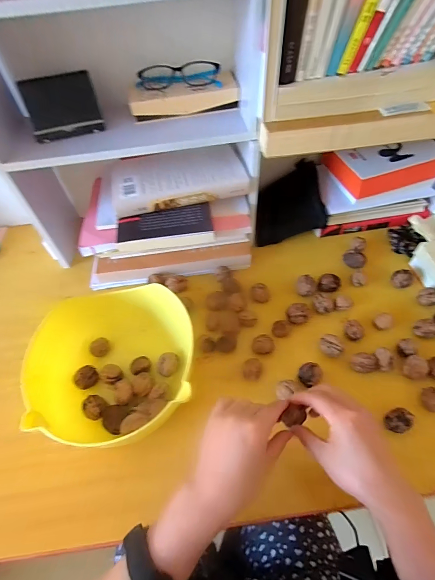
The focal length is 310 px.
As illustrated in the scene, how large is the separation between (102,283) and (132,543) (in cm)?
40.8

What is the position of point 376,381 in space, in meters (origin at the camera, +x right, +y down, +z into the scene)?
(0.232, 0.133, 0.448)

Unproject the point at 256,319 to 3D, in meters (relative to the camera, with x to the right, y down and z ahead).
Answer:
(0.065, 0.049, 0.509)

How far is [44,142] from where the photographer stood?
0.464 m

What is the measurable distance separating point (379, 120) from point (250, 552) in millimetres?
675

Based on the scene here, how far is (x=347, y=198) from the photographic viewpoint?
56.8 cm

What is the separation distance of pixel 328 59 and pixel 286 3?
94 millimetres

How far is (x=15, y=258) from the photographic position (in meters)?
0.632

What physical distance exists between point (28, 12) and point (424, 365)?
66.1 cm

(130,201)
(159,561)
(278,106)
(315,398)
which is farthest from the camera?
(130,201)

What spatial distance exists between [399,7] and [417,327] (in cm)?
41.5

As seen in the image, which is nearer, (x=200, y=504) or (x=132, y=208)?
(x=200, y=504)

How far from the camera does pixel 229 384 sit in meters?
0.479

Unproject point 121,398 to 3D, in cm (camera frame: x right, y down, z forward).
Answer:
(-13.3, 15.0, 42.6)

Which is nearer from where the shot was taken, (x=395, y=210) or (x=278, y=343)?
(x=278, y=343)

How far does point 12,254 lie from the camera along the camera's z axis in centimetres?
62.9

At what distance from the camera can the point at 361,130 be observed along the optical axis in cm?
41.9

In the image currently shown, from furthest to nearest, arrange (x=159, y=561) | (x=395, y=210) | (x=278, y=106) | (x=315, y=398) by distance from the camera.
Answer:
(x=395, y=210), (x=278, y=106), (x=315, y=398), (x=159, y=561)

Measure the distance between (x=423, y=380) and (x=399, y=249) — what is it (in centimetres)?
25.9

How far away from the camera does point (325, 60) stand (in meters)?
0.388

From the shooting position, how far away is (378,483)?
0.898ft

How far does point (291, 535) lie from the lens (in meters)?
0.482

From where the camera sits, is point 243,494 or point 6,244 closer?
point 243,494
